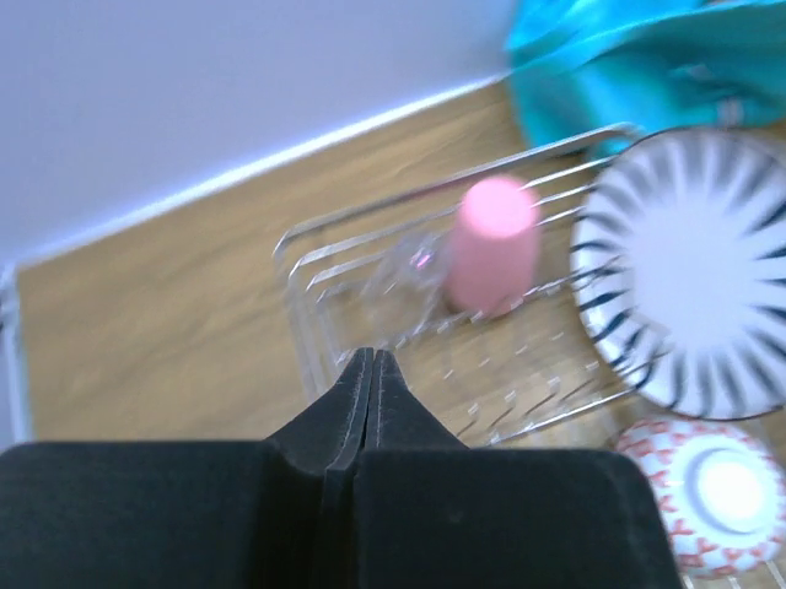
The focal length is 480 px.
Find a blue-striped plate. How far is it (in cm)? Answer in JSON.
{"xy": [678, 246], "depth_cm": 37.7}
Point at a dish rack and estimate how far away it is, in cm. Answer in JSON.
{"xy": [549, 393], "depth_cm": 41.9}
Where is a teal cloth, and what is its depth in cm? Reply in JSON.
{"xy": [651, 64], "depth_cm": 44.3}
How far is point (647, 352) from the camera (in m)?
0.38
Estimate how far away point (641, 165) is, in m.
0.38
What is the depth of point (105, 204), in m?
0.50
